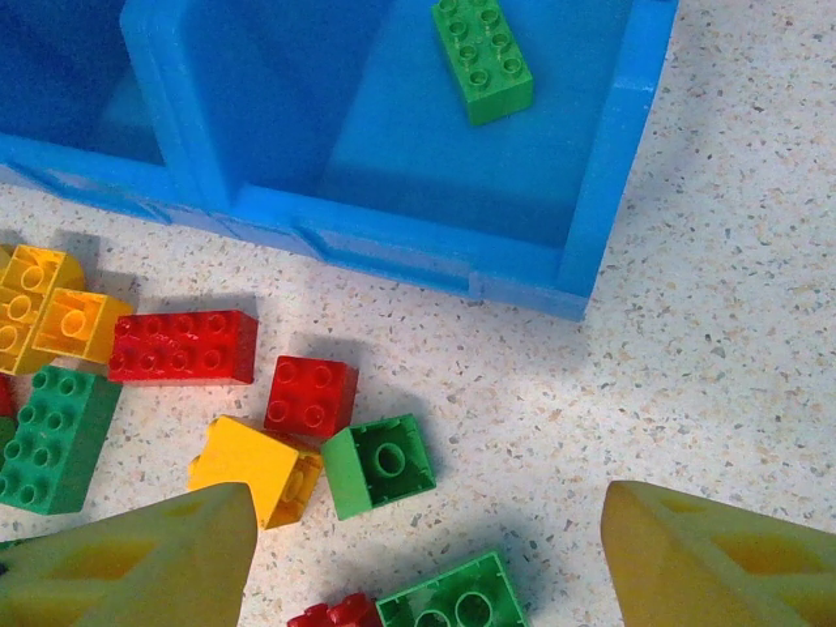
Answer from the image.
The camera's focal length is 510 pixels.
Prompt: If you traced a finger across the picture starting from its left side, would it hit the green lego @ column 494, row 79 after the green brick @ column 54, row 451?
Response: yes

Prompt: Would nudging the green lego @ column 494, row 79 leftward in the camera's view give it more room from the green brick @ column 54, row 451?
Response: no

